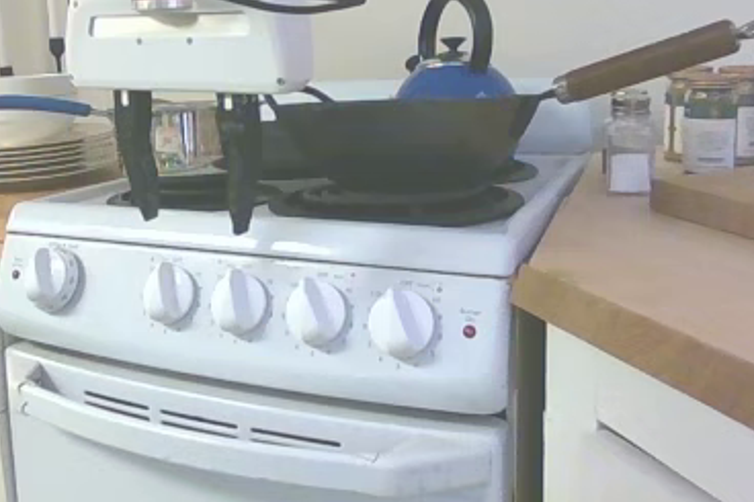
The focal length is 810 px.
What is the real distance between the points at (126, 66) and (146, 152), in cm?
6.9
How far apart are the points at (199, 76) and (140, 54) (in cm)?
5.4
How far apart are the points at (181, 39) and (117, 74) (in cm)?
6.5
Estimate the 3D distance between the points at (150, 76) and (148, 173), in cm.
8.1
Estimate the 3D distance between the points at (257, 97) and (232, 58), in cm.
3.4
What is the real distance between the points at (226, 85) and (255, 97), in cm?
2.2
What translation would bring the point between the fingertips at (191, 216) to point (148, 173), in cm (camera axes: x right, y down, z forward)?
-3.4, -3.1, 1.6
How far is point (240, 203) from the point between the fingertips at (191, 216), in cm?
5.0
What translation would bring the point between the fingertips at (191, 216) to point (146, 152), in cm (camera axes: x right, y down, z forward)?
-3.5, -4.7, 1.3
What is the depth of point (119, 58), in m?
0.589
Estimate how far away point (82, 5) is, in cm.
60.0
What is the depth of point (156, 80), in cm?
57.4
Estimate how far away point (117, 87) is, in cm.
60.5
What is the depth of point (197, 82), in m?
0.555
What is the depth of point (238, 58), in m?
0.532
